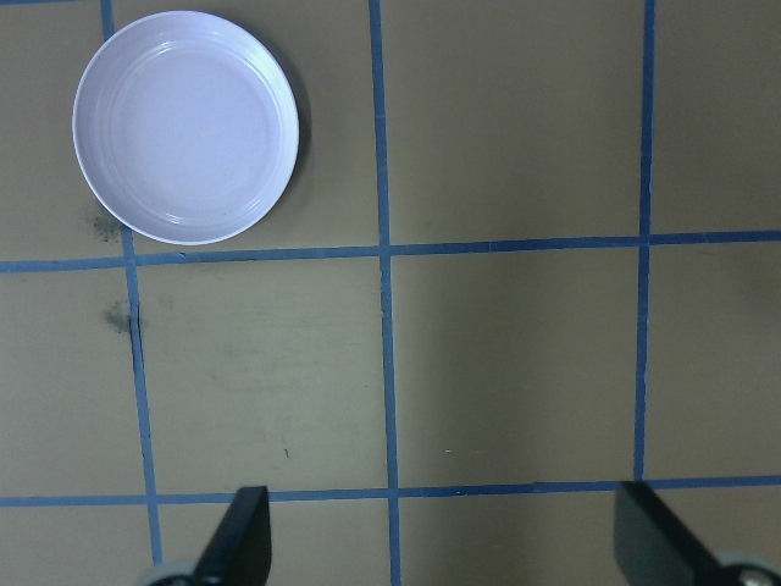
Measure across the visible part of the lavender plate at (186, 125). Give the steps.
Actual size ≈ 20.0 cm
Opposite edges: (72, 128), (298, 128)
Size in pixels = 298 - 72 = 226 px
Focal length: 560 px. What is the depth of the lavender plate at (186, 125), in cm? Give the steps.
Depth = focal length · actual size / size in pixels = 560 · 20.0 / 226 = 49.6 cm
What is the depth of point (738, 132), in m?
0.51
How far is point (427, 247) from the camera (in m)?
0.53
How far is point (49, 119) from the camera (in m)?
0.52
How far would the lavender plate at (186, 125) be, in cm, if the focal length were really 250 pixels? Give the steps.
Depth = focal length · actual size / size in pixels = 250 · 20.0 / 226 = 22.1 cm
